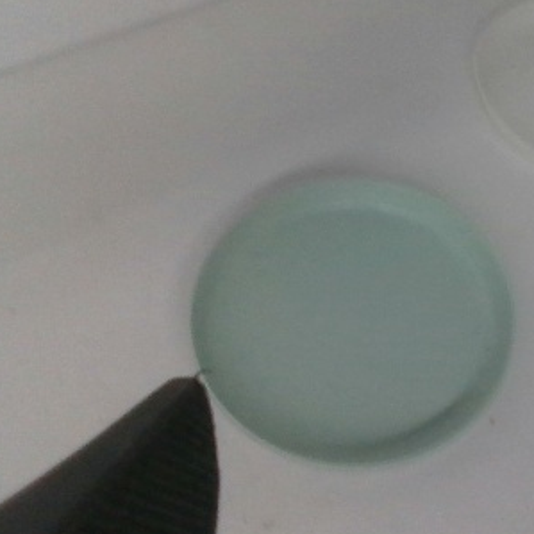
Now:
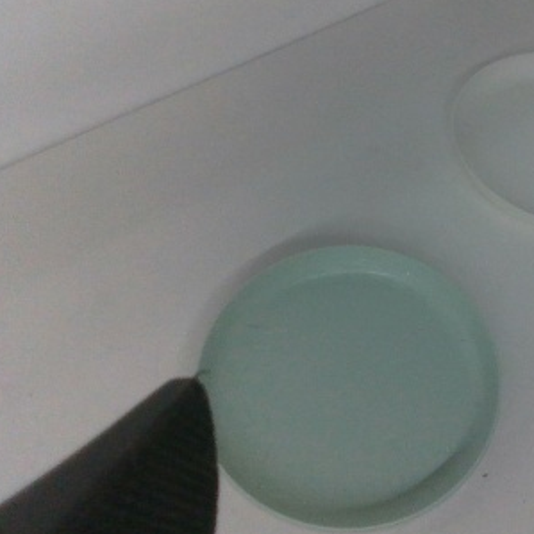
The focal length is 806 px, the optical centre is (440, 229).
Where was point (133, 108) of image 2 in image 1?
[142, 22]
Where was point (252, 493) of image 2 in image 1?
[248, 425]
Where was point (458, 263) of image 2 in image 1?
[474, 204]
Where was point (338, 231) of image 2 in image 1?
[351, 163]
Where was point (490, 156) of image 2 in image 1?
[514, 97]
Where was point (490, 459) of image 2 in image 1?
[498, 406]
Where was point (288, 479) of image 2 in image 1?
[286, 411]
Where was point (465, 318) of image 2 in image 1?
[479, 260]
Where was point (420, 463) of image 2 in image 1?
[425, 404]
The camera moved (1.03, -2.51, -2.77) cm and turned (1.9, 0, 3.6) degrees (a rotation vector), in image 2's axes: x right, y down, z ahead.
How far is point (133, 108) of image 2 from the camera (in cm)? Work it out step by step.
Match in image 1: (142, 22)
Lens distortion: small
Corrected for the turn = (142, 22) rotated by (-1.9, 0, -3.6) degrees = (133, 69)
Shift in y = 69 - 108 = -39 px
Pixels from centre = 69 - 229 = -160 px
Depth = (focal length * move down - pixels from centre * move ahead) / shift = (806 * (-2.51) - (-160) * (-2.77)) / (-39) = (-2023.06 - 443.2) / (-39) = -2466.26 / (-39) = 63.2 cm
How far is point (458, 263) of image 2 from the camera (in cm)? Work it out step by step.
Match in image 1: (474, 204)
Lens distortion: small
Corrected for the turn = (474, 204) rotated by (-1.9, 0, -3.6) degrees = (473, 229)
Shift in y = 229 - 263 = -34 px
Pixels from centre = 229 - 229 = 0 px
Depth = (focal length * move down - pixels from centre * move ahead) / shift = (806 * (-2.51) - 0 * (-2.77)) / (-34) = (-2023.06 - 0) / (-34) = -2023.06 / (-34) = 59.5 cm
